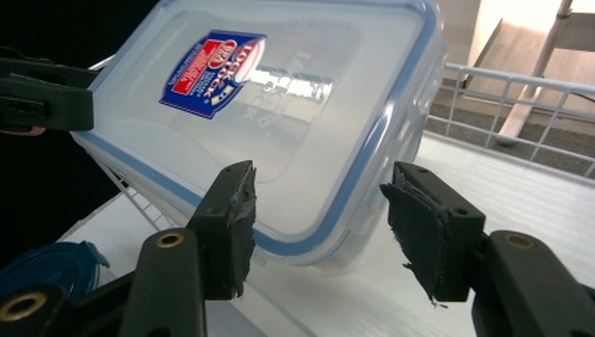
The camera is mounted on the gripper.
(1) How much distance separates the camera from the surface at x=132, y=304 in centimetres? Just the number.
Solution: 4.8
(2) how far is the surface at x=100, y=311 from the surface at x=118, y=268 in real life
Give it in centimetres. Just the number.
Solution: 43.8
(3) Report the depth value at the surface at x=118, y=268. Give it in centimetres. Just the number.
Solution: 42.4
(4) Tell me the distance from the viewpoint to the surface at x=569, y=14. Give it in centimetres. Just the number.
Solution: 116.6
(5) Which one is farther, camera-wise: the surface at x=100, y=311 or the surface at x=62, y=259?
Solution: surface at x=62, y=259
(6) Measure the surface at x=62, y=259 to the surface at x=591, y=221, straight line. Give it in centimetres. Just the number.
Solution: 61.6
